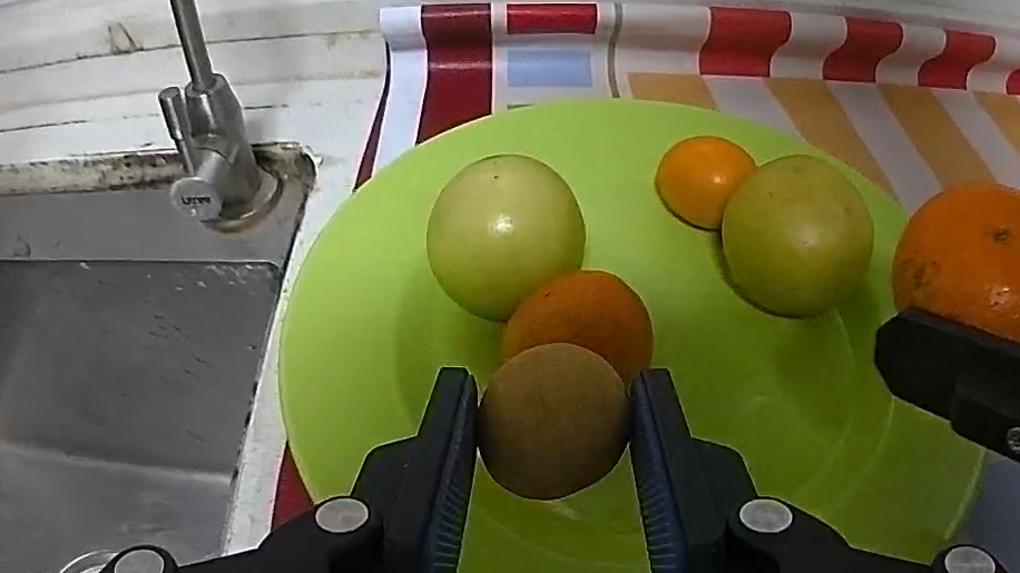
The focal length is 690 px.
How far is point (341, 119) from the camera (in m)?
0.308
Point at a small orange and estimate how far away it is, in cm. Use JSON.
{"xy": [579, 323], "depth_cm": 17.1}
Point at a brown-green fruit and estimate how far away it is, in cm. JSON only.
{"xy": [551, 421], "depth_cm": 11.0}
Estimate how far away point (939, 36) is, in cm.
32.1
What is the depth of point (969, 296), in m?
0.110
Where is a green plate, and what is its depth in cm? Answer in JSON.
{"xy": [793, 413], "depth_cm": 19.0}
